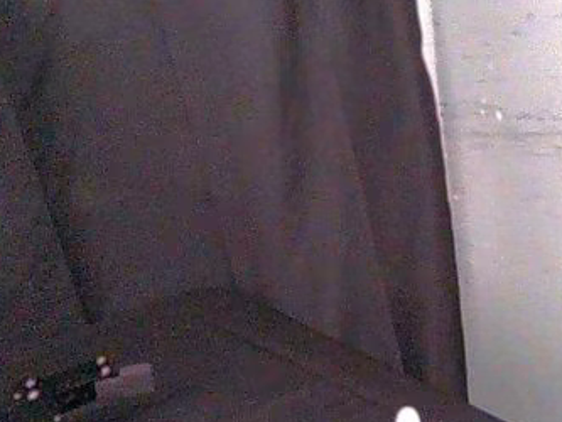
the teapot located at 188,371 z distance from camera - not in frame
